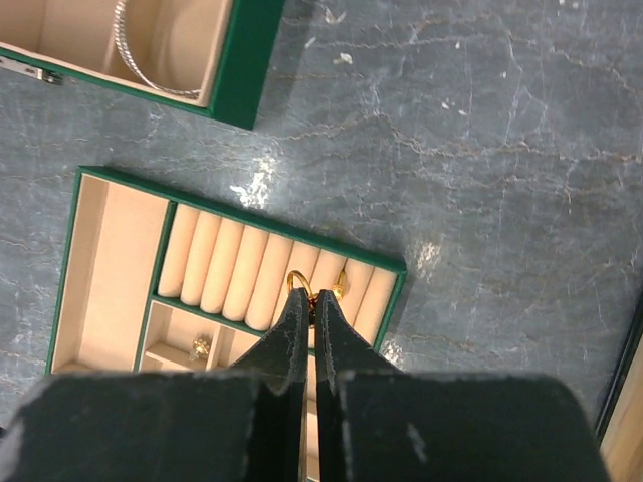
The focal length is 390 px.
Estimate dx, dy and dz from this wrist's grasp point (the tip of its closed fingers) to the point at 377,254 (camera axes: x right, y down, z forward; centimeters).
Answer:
(3.7, -1.3, 9.3)

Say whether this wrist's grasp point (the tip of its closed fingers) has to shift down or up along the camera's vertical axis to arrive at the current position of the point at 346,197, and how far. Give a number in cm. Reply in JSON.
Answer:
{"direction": "up", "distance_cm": 4.8}

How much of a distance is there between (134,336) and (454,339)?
0.725 ft

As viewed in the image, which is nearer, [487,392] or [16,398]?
[487,392]

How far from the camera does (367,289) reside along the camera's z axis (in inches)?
9.10

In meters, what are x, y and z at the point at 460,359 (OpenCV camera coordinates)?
(0.089, 0.075, 0.247)

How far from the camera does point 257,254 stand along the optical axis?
0.24m

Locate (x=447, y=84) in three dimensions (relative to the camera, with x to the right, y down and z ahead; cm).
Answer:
(7.3, -9.0, 22.3)

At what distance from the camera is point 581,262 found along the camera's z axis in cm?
22.5

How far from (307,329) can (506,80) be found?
0.636ft

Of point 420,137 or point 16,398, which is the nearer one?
point 420,137

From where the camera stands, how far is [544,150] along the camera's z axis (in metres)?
0.22

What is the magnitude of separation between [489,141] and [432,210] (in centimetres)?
5.0

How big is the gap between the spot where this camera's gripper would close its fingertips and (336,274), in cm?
8.5

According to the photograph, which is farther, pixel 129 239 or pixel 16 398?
pixel 16 398

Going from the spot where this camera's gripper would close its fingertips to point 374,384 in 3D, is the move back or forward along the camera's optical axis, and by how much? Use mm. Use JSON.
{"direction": "back", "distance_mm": 116}

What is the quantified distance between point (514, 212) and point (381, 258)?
8.2 cm

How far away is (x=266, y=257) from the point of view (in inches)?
9.42

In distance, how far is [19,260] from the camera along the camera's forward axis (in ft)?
0.96

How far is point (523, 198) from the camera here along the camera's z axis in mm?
225

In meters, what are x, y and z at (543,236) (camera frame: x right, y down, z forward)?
(0.130, -0.003, 0.227)

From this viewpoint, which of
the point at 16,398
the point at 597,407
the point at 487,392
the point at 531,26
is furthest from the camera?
the point at 16,398

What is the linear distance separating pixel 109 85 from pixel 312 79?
0.11m

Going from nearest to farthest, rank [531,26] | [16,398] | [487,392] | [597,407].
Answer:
[487,392], [531,26], [597,407], [16,398]

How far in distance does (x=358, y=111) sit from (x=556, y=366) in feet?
0.64

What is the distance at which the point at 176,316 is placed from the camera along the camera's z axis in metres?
0.27

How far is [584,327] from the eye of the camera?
0.23 meters
